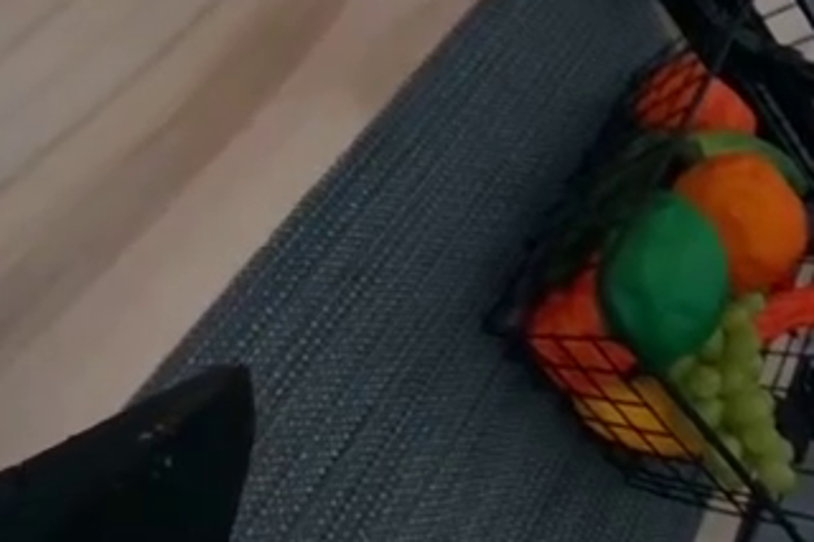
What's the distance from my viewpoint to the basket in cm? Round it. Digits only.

47

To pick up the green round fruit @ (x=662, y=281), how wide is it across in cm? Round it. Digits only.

7

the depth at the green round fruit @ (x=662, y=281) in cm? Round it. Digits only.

39

